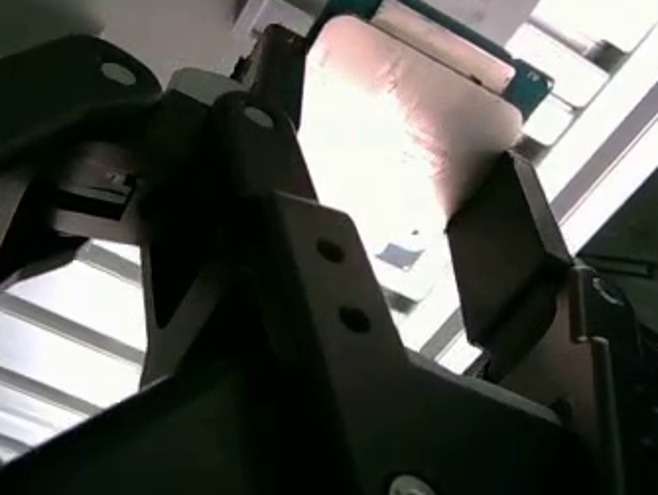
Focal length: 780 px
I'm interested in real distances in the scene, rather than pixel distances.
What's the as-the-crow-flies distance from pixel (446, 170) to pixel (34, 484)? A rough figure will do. 0.11 m.
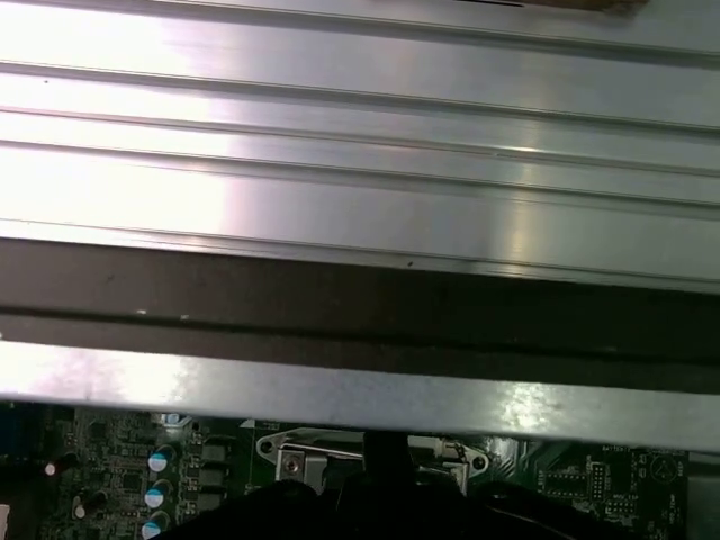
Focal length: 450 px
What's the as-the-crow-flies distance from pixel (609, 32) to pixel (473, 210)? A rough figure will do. 0.11 m.
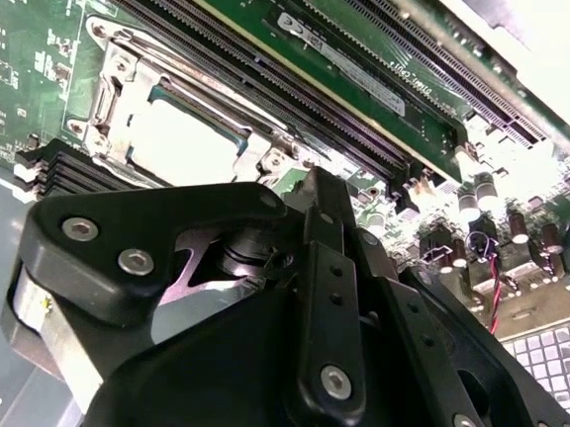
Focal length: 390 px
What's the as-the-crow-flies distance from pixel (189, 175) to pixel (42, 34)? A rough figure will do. 0.08 m.
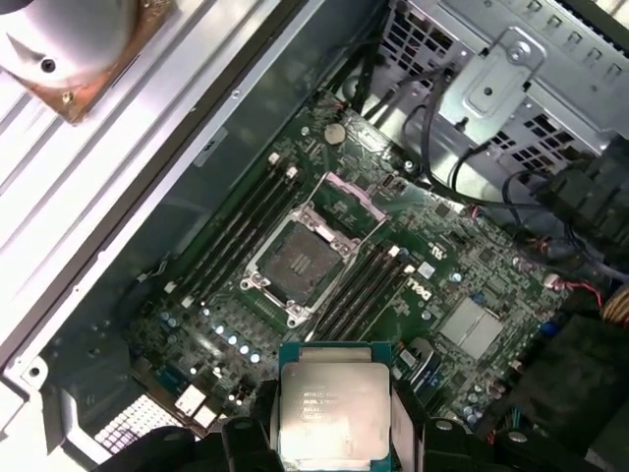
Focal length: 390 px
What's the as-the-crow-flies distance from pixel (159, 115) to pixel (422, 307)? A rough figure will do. 0.32 m.
